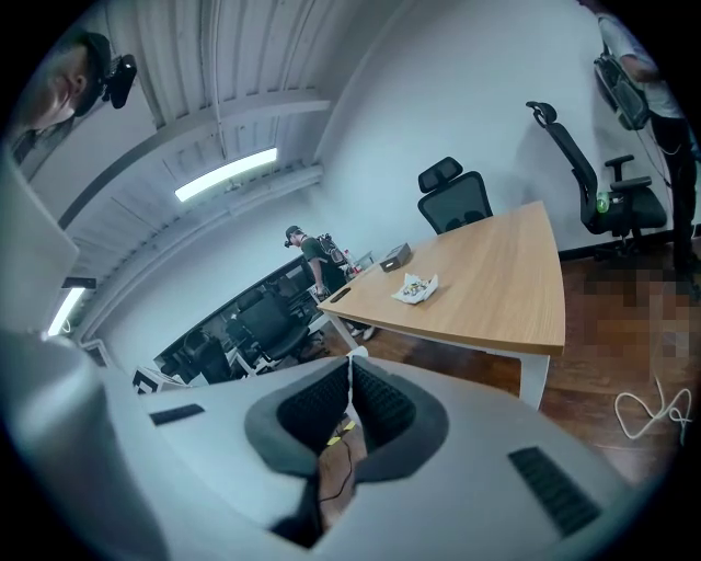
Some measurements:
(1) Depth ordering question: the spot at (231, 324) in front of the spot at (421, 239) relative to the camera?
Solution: Nope.
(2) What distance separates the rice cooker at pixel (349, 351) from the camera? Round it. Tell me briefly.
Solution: I can't spot any rice cooker.
